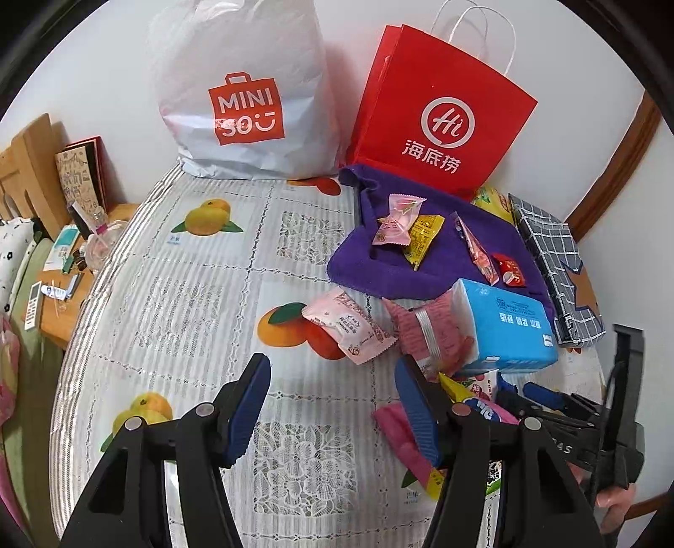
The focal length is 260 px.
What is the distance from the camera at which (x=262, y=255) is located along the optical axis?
0.266 metres

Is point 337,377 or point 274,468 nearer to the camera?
point 274,468

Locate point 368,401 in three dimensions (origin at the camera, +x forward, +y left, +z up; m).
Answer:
(0.207, -0.030, -0.093)

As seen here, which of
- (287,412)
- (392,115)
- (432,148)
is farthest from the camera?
(432,148)

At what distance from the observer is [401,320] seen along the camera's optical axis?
0.223 metres

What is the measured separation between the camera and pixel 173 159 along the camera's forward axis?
426 millimetres

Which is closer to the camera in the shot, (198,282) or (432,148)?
(198,282)

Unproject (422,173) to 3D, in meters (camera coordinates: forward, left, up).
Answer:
(0.367, -0.143, 0.193)

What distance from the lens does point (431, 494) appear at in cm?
15.0

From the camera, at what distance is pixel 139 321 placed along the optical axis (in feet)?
0.627

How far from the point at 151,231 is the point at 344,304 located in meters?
0.243

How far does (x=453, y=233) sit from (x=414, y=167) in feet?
0.400

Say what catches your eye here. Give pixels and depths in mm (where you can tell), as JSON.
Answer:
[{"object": "pink packet", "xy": [349, 329], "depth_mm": 219}, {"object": "red paper bag", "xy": [438, 114], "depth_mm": 281}, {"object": "purple cloth", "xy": [379, 261]}, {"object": "cluttered wooden shelf", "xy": [63, 270]}, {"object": "white plastic bag", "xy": [244, 93], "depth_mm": 225}]

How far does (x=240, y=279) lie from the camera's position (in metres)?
0.243

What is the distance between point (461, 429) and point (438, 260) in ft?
0.973

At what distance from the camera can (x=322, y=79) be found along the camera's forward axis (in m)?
0.229

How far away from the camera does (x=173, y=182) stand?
303 mm

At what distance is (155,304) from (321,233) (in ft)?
0.666
